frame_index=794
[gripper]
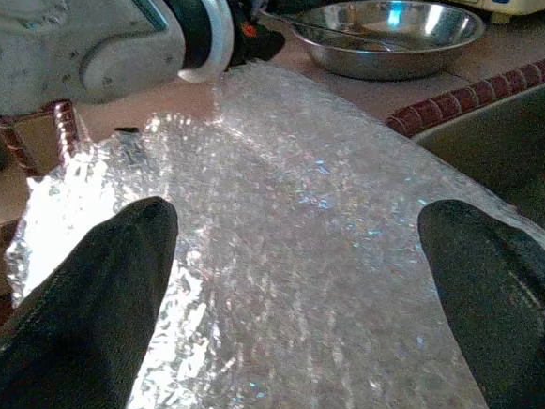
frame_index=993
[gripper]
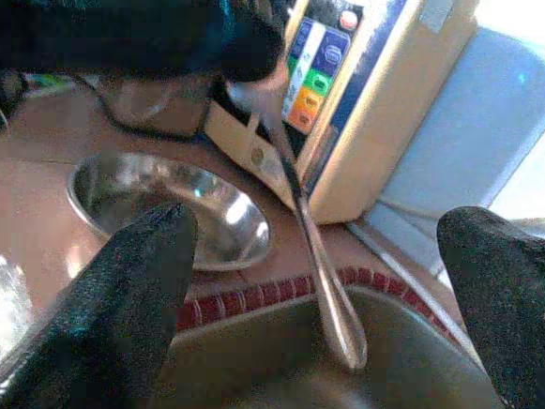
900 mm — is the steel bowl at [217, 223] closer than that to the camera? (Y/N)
Y.

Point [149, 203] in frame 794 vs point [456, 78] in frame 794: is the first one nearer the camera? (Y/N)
Y.

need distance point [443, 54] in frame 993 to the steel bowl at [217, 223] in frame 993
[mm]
276

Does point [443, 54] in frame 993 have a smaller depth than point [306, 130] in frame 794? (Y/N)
N.

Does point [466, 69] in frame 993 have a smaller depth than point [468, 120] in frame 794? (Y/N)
N.

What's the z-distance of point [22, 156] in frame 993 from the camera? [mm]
321

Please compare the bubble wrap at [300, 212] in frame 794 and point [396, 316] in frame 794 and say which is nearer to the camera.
point [396, 316] in frame 794

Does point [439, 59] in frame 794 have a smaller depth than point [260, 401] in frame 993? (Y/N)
Y.

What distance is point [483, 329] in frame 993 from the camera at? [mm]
77

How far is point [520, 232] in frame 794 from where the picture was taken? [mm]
74

